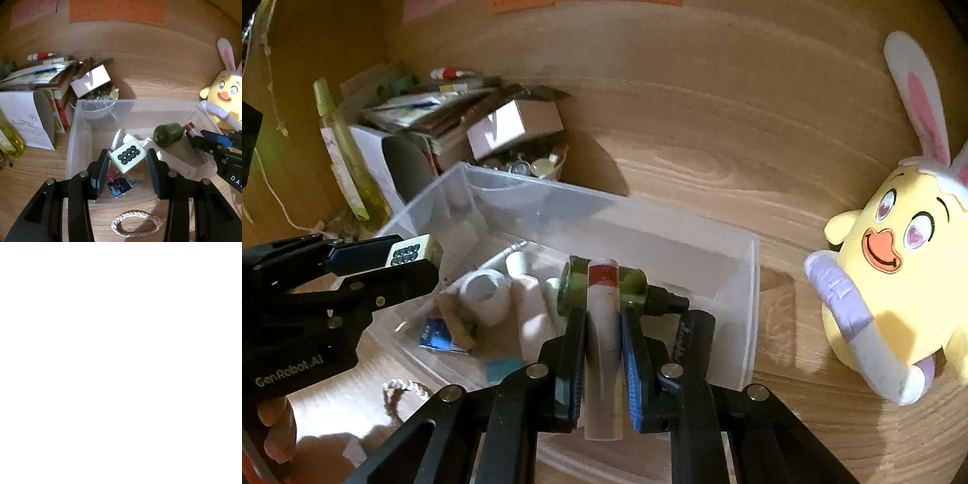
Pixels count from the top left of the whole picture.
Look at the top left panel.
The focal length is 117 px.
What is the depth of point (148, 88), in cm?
31.1
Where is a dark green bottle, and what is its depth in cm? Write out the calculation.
Position in the image: (168, 133)
Edges: (163, 124), (174, 143)
Apparent size = √((174 − 163)² + (143 − 124)²) = 22 px
Physical size ≈ 3.8 cm
Depth = focal length × physical size / apparent size = 117 × 3.8 / 22 = 20.2 cm
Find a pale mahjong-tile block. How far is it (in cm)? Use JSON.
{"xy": [127, 156], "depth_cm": 11.3}
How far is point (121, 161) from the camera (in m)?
0.111
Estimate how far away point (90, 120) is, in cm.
21.6
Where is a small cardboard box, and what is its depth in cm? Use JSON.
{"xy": [90, 79], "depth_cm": 19.6}
